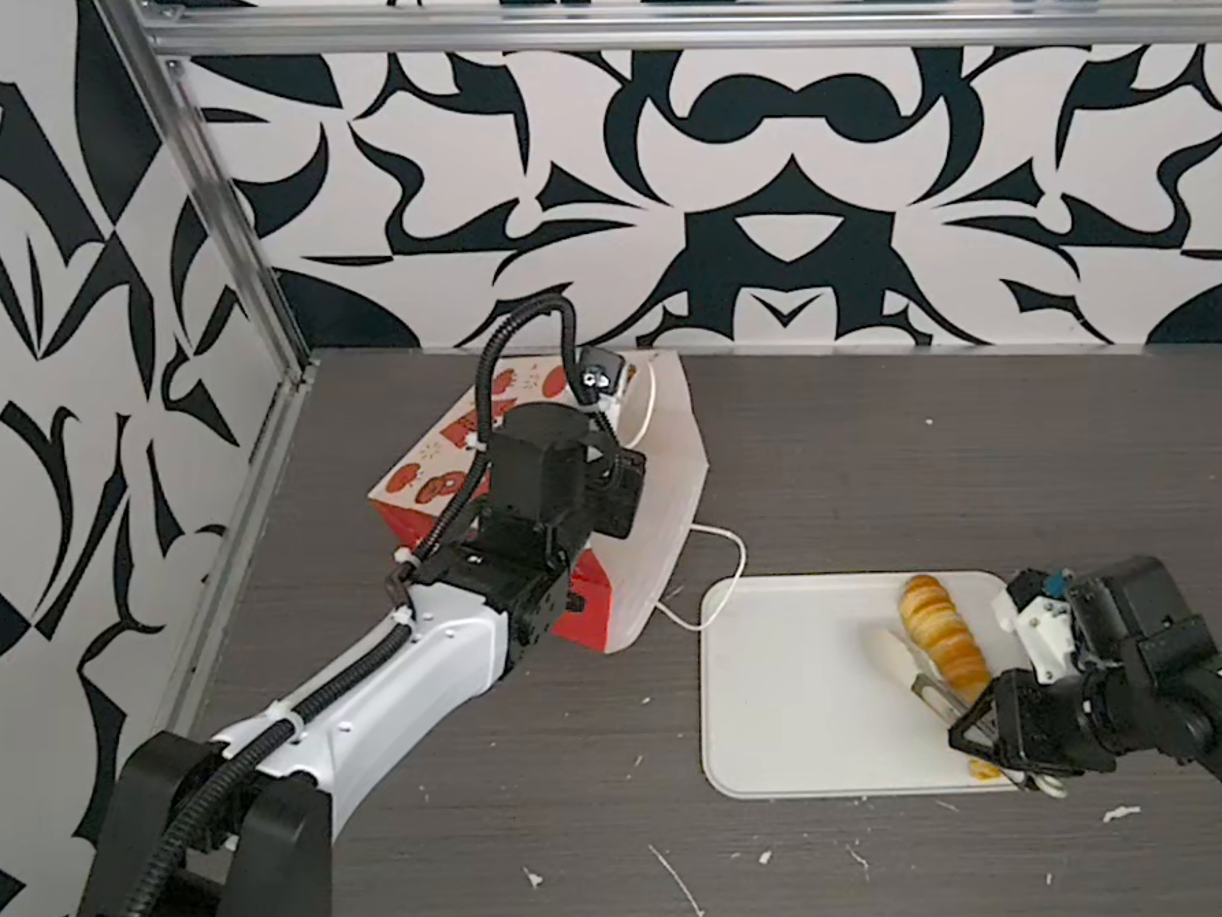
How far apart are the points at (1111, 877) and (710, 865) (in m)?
0.332
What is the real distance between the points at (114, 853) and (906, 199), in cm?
92.9
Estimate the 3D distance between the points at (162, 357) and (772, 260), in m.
0.636
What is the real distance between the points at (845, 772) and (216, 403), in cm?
77.0
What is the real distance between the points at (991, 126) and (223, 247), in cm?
82.1
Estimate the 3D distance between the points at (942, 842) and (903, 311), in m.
0.621
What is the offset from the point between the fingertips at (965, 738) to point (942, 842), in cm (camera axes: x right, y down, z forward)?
-0.7, 10.4, 5.9
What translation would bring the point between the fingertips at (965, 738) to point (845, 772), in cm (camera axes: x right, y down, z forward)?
-8.7, 5.2, 8.3
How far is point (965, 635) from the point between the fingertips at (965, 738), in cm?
17.1
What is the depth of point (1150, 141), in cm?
107.2
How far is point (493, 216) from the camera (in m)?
1.126
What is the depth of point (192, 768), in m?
0.467
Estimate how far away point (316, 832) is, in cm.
45.0
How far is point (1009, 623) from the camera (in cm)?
78.8
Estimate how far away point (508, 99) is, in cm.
102.1
